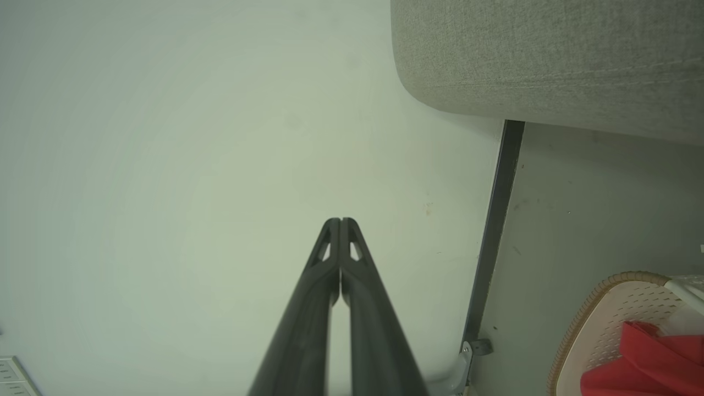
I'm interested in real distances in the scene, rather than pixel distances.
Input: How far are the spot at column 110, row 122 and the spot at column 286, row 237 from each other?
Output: Around 0.39 m, point to point.
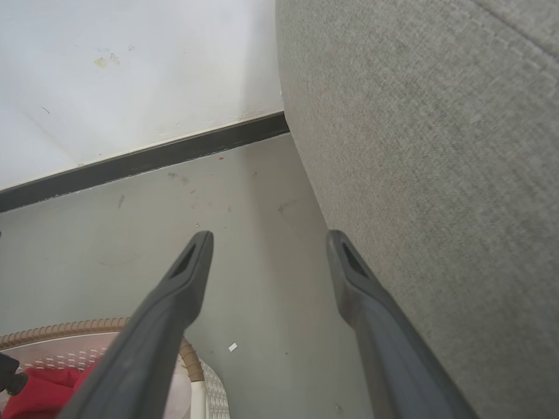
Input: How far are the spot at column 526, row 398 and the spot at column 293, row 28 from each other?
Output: Around 0.29 m, point to point.
